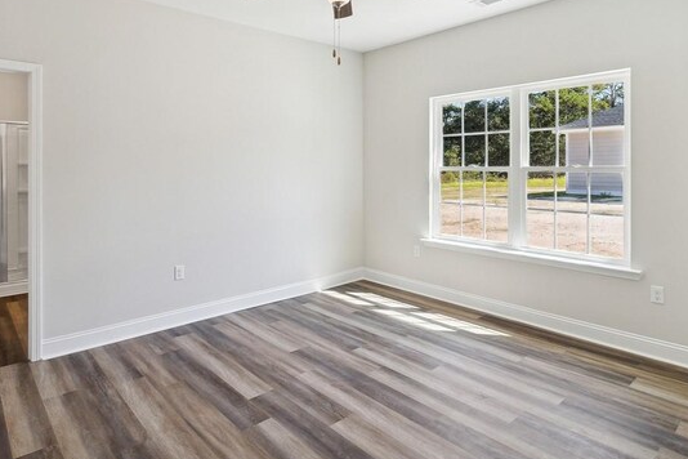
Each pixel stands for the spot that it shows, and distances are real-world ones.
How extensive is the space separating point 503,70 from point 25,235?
217 inches

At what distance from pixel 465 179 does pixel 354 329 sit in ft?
6.41

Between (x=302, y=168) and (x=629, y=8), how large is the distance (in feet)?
10.4

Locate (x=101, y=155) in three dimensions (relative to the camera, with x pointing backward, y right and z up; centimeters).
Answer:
(-339, -195, 59)

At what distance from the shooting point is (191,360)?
10.7 ft

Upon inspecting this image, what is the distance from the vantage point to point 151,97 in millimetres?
3629

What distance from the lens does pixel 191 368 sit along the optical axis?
3.13 meters

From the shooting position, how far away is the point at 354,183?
17.9 ft

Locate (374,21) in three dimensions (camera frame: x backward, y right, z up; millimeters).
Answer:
(-4150, 285, 1990)

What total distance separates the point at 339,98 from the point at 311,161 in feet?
2.91

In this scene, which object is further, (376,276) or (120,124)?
(376,276)

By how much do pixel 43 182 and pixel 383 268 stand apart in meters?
3.63

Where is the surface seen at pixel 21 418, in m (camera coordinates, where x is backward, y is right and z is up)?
(-2.44, -1.84, -1.08)

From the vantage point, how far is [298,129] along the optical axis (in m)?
4.77

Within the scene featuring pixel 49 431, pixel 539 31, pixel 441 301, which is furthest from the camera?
pixel 441 301

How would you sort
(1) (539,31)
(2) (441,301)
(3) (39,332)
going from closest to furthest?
(3) (39,332) < (1) (539,31) < (2) (441,301)

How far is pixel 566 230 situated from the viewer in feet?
12.9

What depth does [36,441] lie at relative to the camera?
2.24 meters

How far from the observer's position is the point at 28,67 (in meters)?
3.02

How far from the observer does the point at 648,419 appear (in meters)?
2.60

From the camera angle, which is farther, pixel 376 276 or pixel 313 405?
pixel 376 276

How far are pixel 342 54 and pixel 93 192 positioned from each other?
126 inches

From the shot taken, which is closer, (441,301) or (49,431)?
(49,431)
